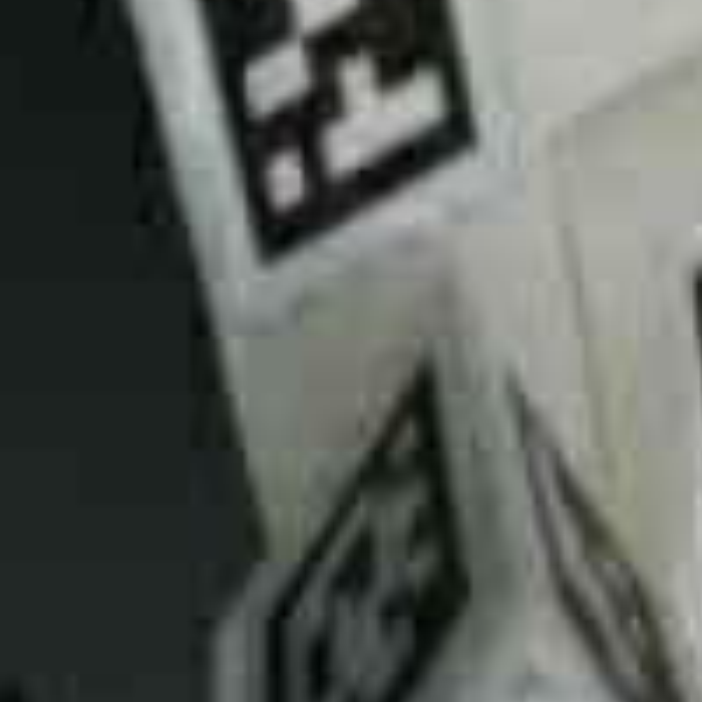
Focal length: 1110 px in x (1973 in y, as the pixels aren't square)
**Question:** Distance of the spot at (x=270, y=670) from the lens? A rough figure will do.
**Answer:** ~97 mm

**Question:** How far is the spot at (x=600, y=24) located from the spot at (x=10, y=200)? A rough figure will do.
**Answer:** ~128 mm

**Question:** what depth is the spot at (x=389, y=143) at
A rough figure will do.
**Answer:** ~96 mm

